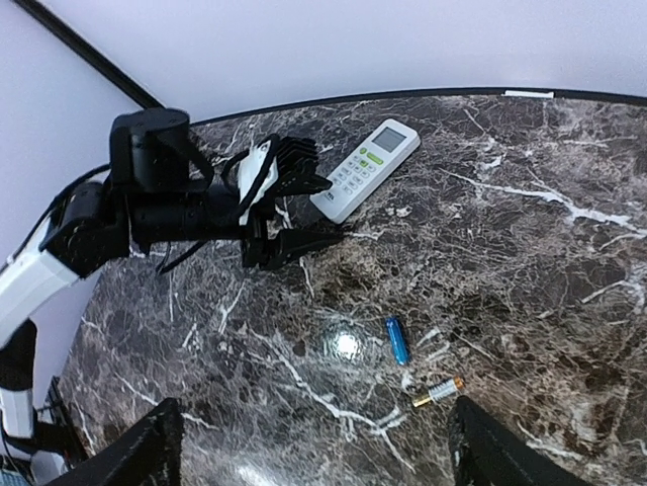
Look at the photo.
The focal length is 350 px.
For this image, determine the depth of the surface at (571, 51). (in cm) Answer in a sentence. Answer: Along the camera's viewing axis, the surface at (571, 51) is 26.1 cm out.
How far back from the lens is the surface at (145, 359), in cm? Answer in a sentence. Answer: The surface at (145, 359) has a depth from the camera of 46.5 cm.
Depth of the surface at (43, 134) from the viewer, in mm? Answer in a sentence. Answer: Along the camera's viewing axis, the surface at (43, 134) is 579 mm out.
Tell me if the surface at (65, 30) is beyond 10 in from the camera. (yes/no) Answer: yes
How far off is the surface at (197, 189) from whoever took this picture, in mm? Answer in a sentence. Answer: From the lens, the surface at (197, 189) is about 296 mm away.
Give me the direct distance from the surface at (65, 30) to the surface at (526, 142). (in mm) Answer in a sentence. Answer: Between the surface at (65, 30) and the surface at (526, 142), the distance is 898 mm.
